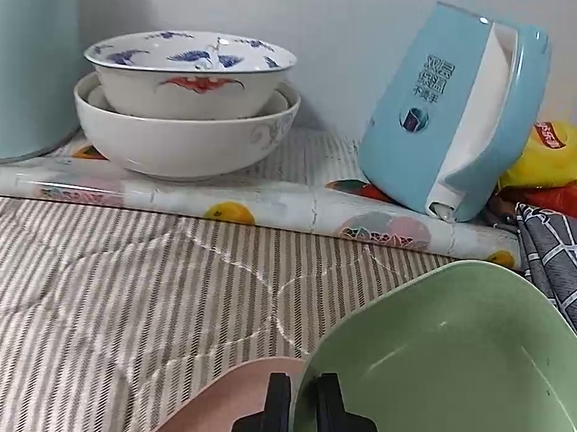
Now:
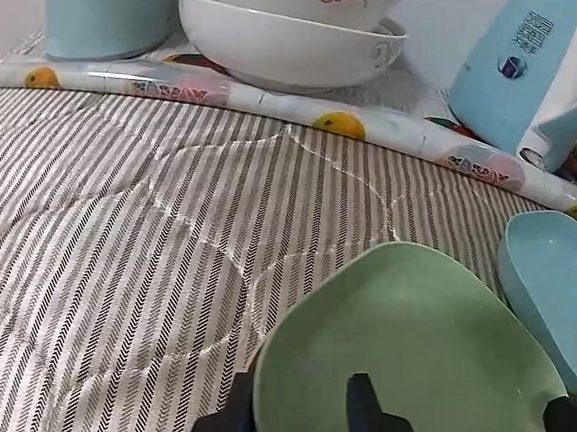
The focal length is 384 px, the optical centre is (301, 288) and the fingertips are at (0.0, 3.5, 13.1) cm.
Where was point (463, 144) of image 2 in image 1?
[361, 212]
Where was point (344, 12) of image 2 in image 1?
[223, 98]
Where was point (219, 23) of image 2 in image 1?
[106, 129]
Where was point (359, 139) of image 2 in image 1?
[250, 224]
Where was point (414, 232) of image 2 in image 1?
[299, 319]
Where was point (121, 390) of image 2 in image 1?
out of view
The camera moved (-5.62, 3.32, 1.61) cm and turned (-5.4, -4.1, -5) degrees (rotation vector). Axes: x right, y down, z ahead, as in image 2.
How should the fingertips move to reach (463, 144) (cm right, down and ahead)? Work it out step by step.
Match in image 1: (361, 212)
Lens distortion: too large to triangulate
Depth: about 26.9 cm
Right of the camera: about 12.9 cm
Down from the camera: about -11.5 cm
Offset = (right, down, depth) - fingertips = (12.9, -11.5, 26.9) - (0.0, 3.5, 13.1) = (12.9, -15.0, 13.8) cm
Between the fingers? no
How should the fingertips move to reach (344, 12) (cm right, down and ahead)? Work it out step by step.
Match in image 1: (223, 98)
Lens distortion: too large to triangulate
Depth: about 21.3 cm
Right of the camera: about 3.0 cm
Down from the camera: about -19.1 cm
Offset = (right, down, depth) - fingertips = (3.0, -19.1, 21.3) - (0.0, 3.5, 13.1) = (3.0, -22.6, 8.2) cm
Between the fingers? no
